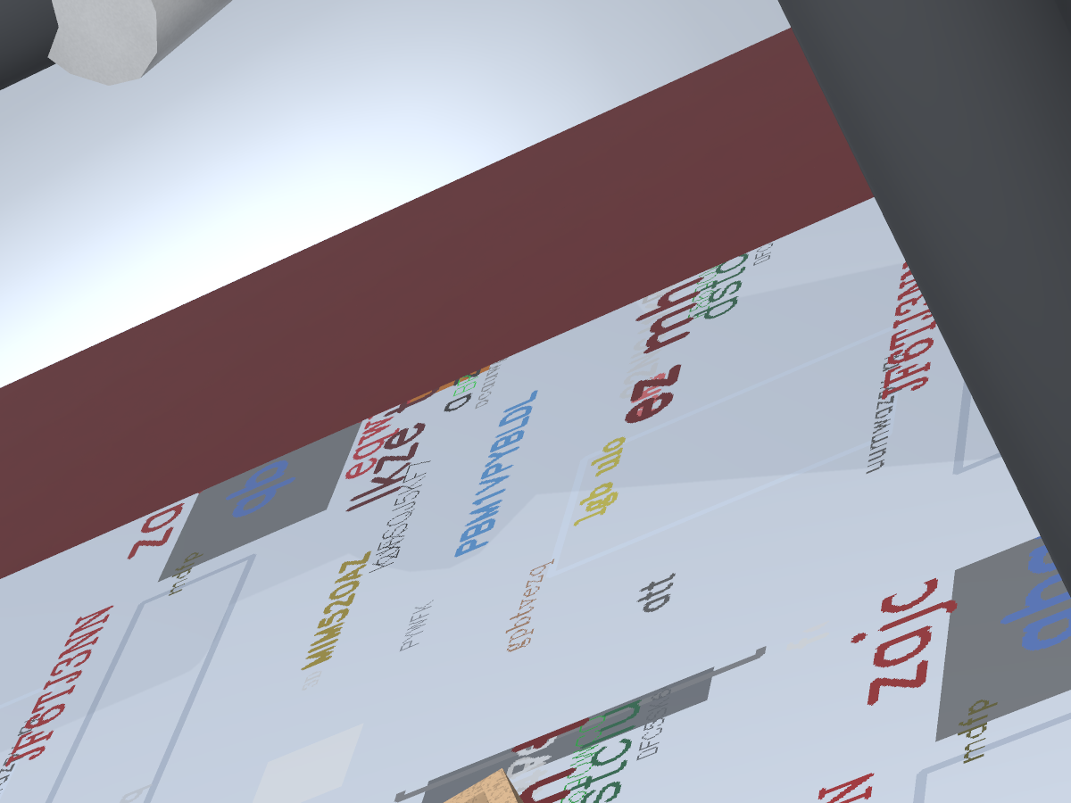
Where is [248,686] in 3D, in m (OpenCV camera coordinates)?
(-0.100, 0.099, 1.435)

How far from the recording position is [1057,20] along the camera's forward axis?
61.5cm

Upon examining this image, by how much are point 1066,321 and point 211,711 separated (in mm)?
839

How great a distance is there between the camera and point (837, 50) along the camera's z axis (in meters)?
0.61

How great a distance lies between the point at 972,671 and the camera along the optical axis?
1.17 meters

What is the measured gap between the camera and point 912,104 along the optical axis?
0.61m

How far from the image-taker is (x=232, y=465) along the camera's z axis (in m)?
4.71

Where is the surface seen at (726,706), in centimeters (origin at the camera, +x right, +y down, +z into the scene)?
(5.7, 9.1, 122.9)

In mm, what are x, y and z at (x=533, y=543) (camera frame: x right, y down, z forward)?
(-1, 49, 1416)

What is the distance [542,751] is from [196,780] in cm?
16.7

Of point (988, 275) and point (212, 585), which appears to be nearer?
point (988, 275)

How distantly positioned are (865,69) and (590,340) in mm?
950

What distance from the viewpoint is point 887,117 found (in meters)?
0.61

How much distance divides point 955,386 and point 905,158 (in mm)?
735

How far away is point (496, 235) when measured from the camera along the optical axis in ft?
16.21

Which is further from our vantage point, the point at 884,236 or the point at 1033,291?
the point at 884,236

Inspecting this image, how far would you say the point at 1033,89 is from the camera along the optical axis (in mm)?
612

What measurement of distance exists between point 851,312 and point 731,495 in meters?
0.12

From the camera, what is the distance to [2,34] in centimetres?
93.3

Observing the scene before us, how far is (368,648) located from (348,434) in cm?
21.2
